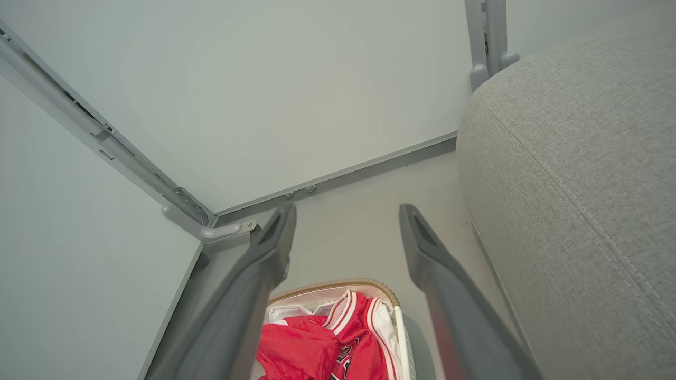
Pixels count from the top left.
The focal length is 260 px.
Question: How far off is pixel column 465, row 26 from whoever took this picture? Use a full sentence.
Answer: Pixel column 465, row 26 lies at roughly 55.0 centimetres from the camera.

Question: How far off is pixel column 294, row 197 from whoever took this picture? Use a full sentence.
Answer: Pixel column 294, row 197 lies at roughly 96.4 centimetres from the camera.

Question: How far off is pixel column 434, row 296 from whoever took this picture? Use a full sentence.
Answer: Pixel column 434, row 296 lies at roughly 7.3 centimetres from the camera.

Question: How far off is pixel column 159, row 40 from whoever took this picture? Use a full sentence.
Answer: Pixel column 159, row 40 lies at roughly 57.8 centimetres from the camera.

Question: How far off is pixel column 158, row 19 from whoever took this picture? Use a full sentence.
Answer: Pixel column 158, row 19 lies at roughly 54.8 centimetres from the camera.

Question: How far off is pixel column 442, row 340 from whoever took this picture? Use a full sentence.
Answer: Pixel column 442, row 340 lies at roughly 6.7 centimetres from the camera.

